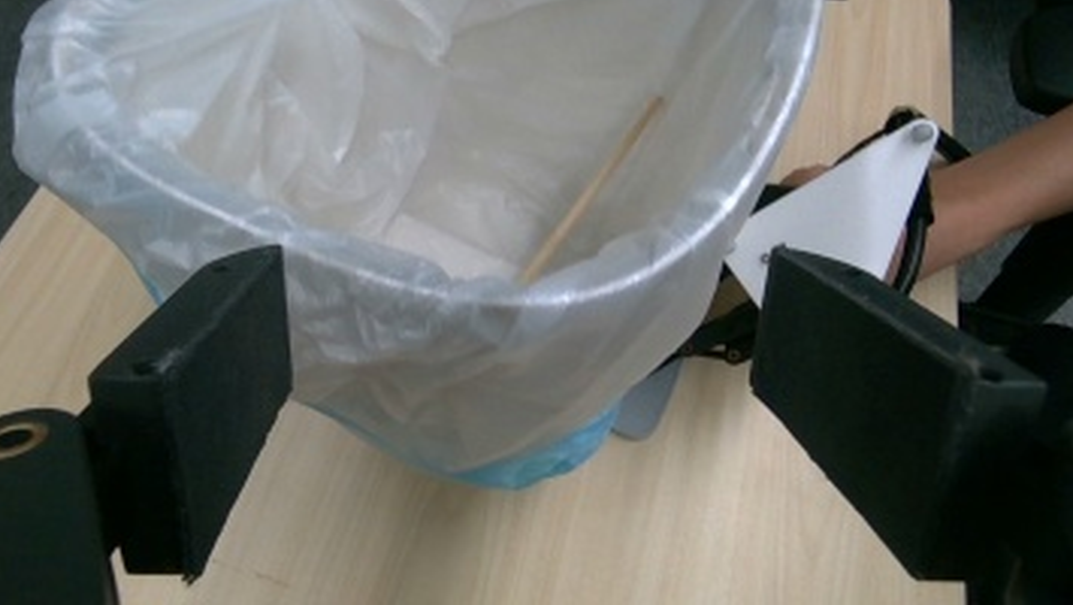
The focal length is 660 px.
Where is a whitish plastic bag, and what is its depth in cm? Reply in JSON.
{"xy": [346, 68], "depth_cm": 29.3}
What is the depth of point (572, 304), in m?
0.138
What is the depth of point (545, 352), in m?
0.147
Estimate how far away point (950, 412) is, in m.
0.066
